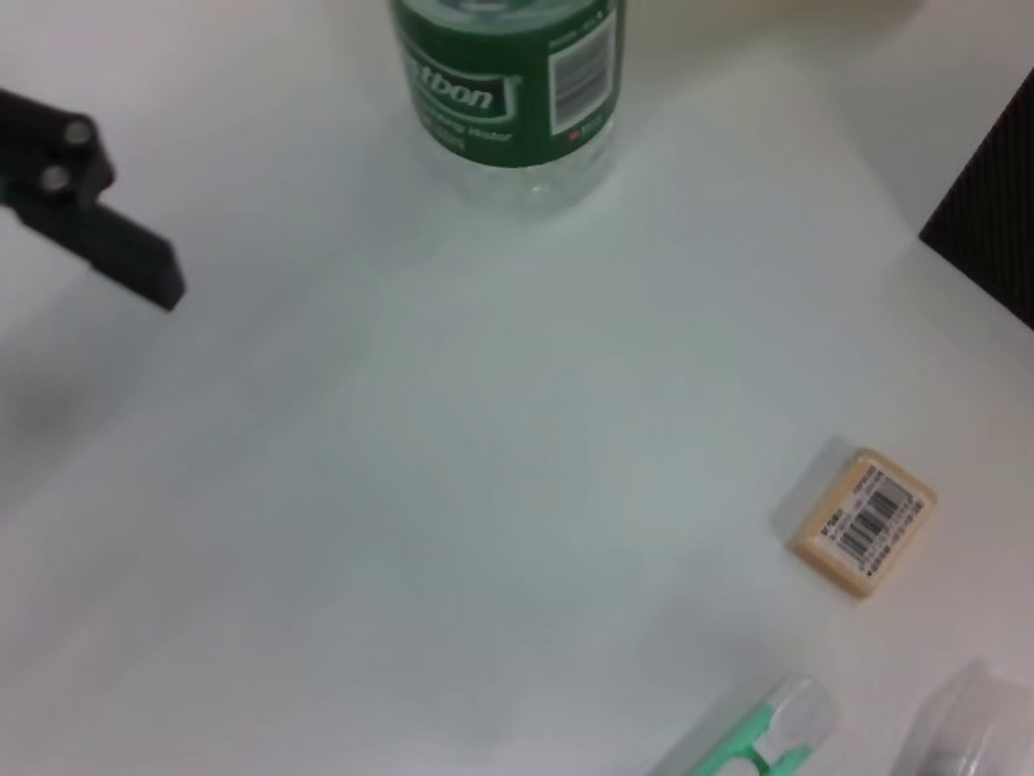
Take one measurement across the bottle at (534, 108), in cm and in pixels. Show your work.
True size ≈ 5.4 cm
Edge pixels: (414, 108), (616, 108)
Size in the image = 616 - 414 = 202 px
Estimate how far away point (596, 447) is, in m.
0.265
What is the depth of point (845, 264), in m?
0.281
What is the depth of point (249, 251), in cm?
29.1
